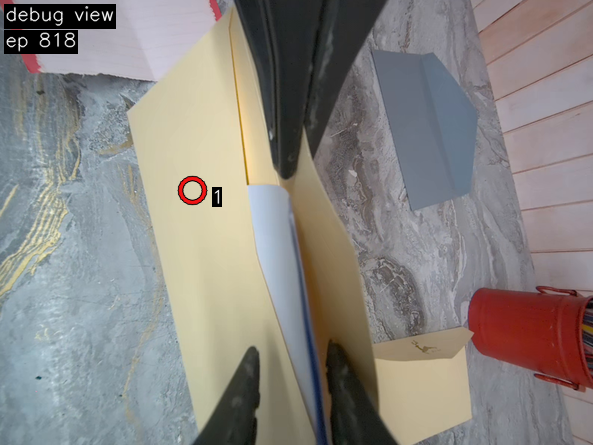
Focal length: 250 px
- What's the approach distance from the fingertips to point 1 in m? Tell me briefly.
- Around 0.081 m to go.
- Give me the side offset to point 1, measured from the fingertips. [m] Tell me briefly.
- Close to 0.065 m to the left.
